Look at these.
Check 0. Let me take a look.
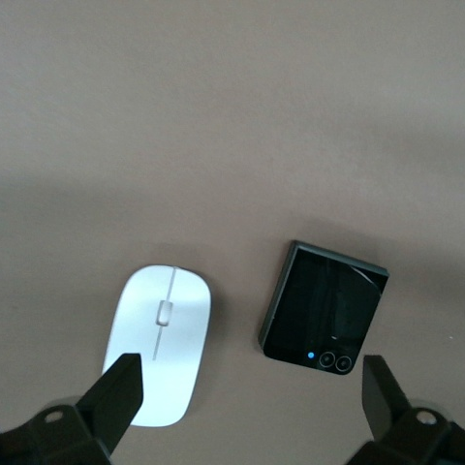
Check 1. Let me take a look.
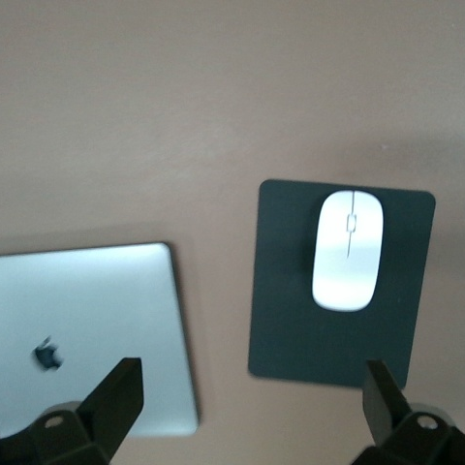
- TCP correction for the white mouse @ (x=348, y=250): 3.0 inches right and 1.3 inches up
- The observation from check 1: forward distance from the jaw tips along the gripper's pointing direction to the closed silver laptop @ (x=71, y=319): 8.7 inches
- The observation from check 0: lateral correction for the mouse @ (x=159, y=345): left
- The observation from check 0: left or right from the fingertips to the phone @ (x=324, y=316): right
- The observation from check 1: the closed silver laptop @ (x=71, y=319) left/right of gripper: left
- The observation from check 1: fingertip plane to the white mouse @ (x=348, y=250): 7.1 inches
